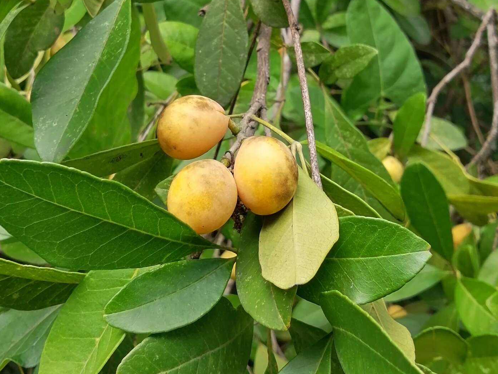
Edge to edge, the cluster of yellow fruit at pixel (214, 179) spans 51 millimetres.
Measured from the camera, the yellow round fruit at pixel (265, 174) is 242 millimetres away.
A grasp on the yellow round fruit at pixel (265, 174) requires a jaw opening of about 21 millimetres.
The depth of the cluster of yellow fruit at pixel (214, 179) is 248 millimetres.
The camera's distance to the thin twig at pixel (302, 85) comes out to 282 millimetres.
